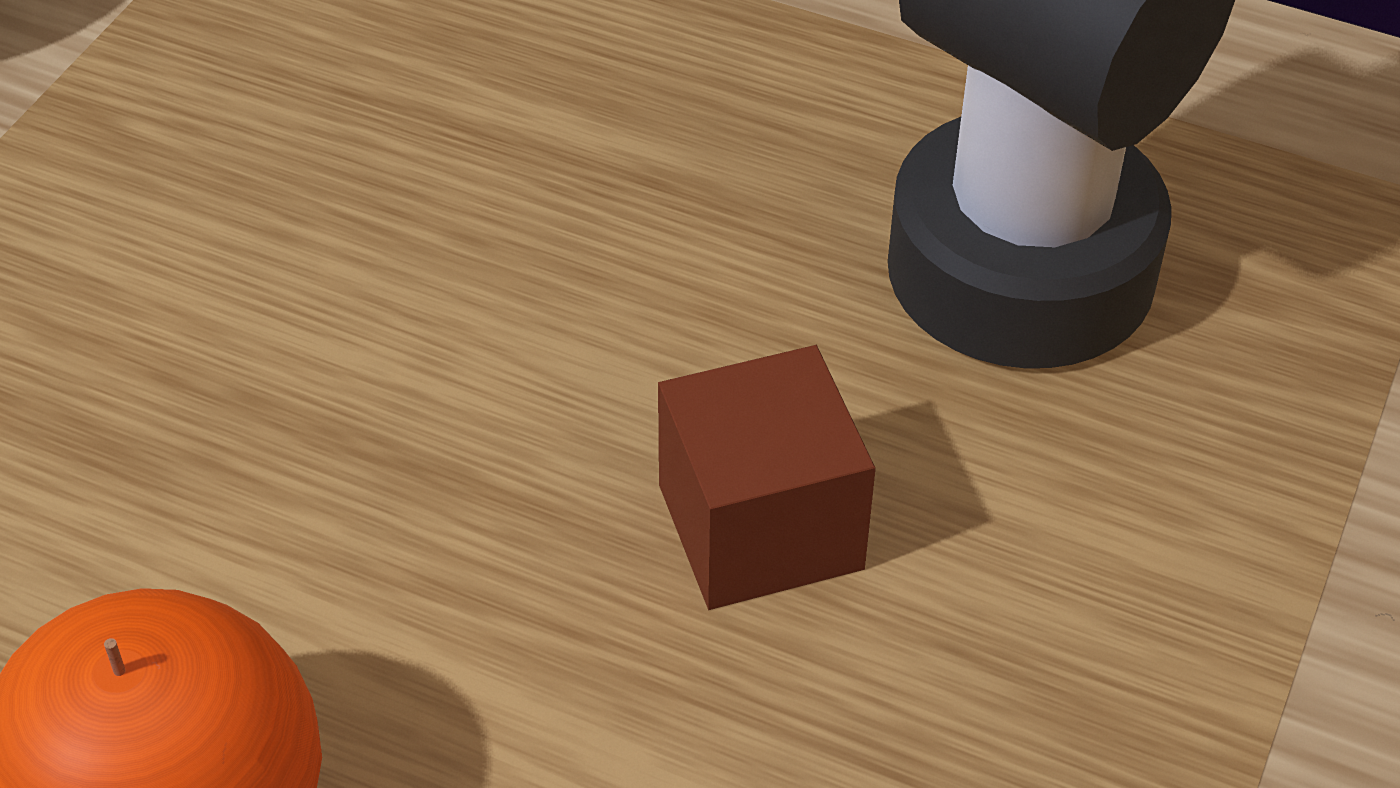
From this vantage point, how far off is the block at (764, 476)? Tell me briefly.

I'd say 0.538 m.

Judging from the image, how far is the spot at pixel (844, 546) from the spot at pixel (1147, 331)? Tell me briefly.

I'd say 0.124 m.

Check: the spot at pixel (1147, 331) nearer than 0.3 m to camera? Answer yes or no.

no

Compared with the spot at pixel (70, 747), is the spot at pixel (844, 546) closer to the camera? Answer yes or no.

no

